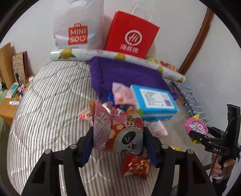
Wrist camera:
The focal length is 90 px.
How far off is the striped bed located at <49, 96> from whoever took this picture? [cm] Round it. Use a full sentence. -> From the viewpoint of this photo, the striped bed located at <49, 96> is 21cm away.
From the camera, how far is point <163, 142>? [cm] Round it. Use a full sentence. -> The camera's distance to point <163, 142> comes out to 23cm.
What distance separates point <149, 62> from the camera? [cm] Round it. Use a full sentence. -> The depth of point <149, 62> is 44cm.
